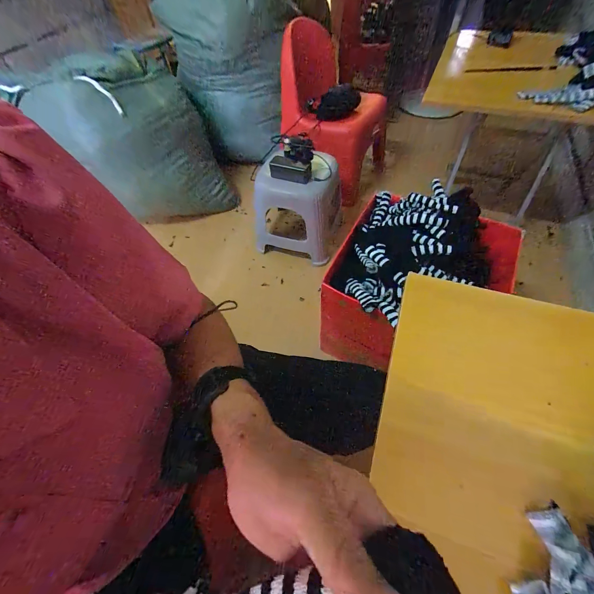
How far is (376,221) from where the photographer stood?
28.65 inches

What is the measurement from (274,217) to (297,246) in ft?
0.962

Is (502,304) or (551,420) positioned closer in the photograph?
(551,420)

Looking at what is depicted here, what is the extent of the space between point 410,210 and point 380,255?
0.434ft

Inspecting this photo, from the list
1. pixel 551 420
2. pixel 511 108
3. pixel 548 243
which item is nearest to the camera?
pixel 551 420

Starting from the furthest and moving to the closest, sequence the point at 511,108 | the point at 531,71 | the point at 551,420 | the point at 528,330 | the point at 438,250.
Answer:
the point at 531,71
the point at 511,108
the point at 438,250
the point at 528,330
the point at 551,420

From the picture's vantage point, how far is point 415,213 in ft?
2.043

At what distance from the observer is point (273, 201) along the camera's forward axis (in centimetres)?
98.4

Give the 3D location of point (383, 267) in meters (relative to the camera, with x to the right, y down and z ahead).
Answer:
(0.183, -0.064, 0.591)

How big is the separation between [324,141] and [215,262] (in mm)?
762

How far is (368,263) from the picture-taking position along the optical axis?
1.981 ft

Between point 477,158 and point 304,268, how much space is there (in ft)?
2.921

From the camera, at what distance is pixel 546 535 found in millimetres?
244

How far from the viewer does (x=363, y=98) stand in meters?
1.166

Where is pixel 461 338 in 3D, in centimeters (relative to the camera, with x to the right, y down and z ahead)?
(20.6, 5.1, 35.5)

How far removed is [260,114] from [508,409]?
151.7 centimetres

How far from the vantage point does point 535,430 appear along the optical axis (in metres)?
0.307

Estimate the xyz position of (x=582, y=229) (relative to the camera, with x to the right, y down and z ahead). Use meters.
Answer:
(0.988, -0.236, 0.977)

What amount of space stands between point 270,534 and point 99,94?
4.589 ft

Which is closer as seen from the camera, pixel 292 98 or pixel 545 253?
pixel 545 253

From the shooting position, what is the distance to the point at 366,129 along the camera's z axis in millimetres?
1241

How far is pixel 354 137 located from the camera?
4.126ft

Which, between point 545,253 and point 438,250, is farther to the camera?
point 545,253
